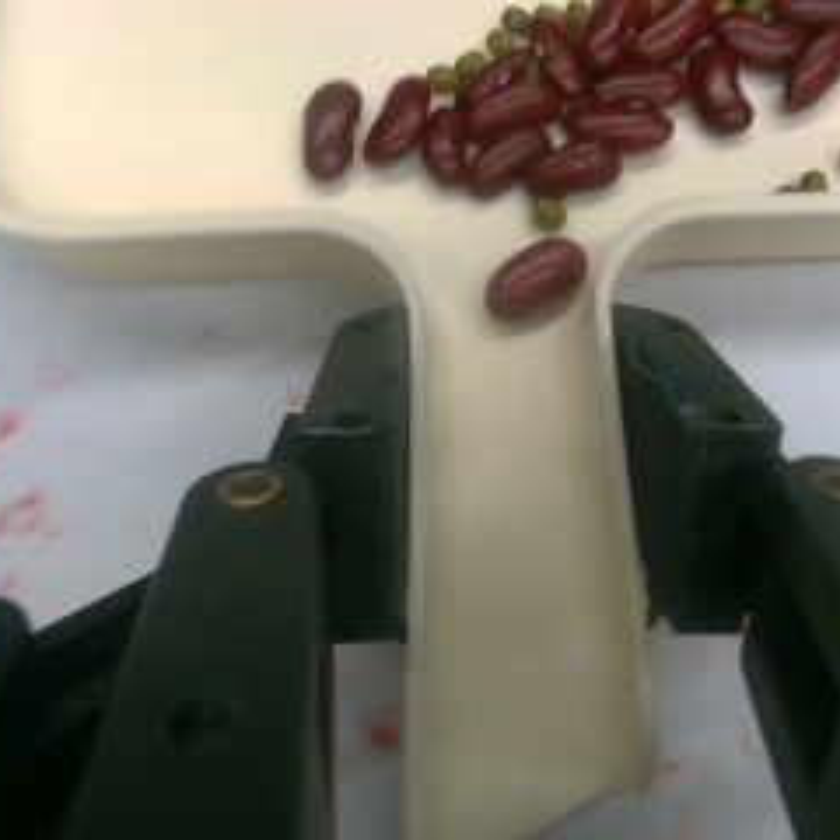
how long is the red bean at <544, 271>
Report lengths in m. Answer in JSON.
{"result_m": 0.015}
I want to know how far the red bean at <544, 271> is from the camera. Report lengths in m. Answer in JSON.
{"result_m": 0.103}
